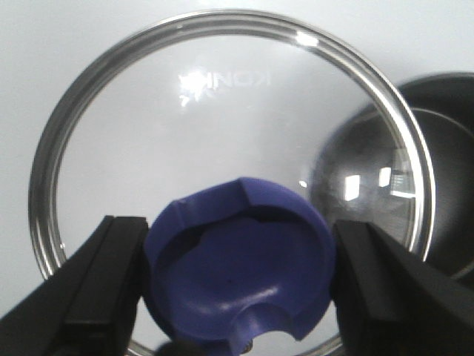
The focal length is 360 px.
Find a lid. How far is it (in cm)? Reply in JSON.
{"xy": [134, 147], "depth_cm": 32.7}
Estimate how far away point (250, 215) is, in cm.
9.9
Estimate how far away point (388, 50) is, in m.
0.296
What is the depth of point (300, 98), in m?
0.320
